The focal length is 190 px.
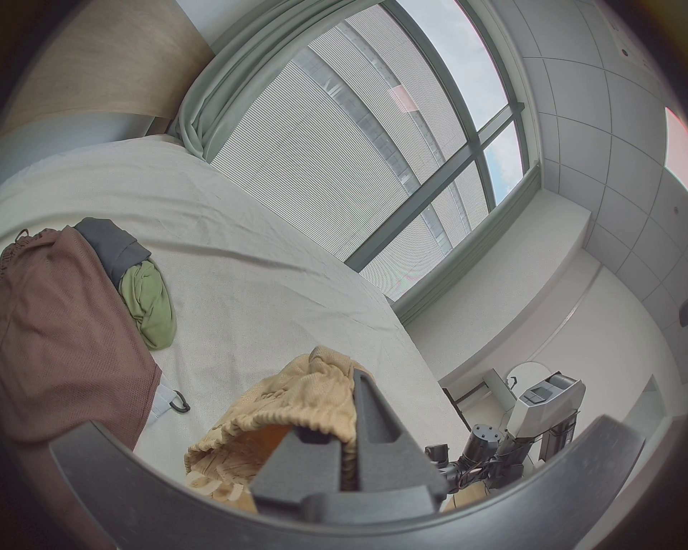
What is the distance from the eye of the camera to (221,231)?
500 mm

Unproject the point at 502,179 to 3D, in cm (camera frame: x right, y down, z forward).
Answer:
(174.7, -104.9, 148.6)

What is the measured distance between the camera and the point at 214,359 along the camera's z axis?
9.74 inches

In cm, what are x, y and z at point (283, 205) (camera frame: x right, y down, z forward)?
(-39.6, -46.4, 114.6)

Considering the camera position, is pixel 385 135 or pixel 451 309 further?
pixel 451 309

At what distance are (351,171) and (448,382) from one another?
2.479m

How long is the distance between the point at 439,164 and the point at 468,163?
273 mm

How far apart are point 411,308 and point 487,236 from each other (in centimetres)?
117.8

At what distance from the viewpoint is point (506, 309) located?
1.470m

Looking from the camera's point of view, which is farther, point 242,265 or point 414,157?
point 414,157

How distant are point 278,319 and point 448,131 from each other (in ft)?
5.922

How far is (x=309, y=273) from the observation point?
792 millimetres

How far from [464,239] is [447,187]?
0.632 m

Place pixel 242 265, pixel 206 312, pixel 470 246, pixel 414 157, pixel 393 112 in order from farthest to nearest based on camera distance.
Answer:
pixel 470 246, pixel 414 157, pixel 393 112, pixel 242 265, pixel 206 312

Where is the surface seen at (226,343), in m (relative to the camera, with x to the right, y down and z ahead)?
(-0.209, 0.122, 0.287)

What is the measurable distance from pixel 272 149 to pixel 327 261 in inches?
29.83

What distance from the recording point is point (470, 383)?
1856mm

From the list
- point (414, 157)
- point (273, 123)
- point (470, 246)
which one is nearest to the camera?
point (273, 123)

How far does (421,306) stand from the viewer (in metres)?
1.985

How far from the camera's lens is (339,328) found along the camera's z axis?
2.096 feet

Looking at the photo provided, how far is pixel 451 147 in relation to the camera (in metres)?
1.250

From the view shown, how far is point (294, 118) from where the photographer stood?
84.4cm

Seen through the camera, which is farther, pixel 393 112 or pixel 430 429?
pixel 393 112
